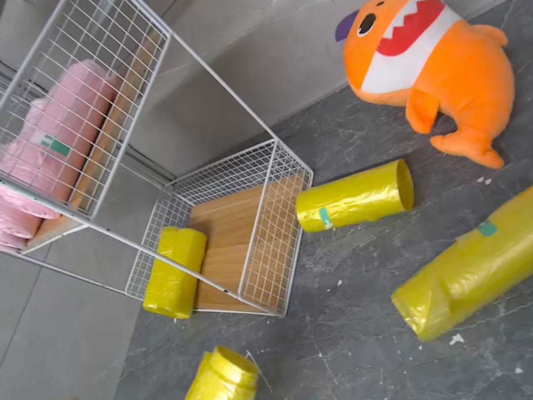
The shelf @ (276,237) and the shark @ (462,77): which of them is farther from the lens?
the shelf
I'd like the real length of the shark @ (462,77), please.
19 centimetres
How far is the shelf @ (276,237) away from the shark @ (462,77)?
27 centimetres
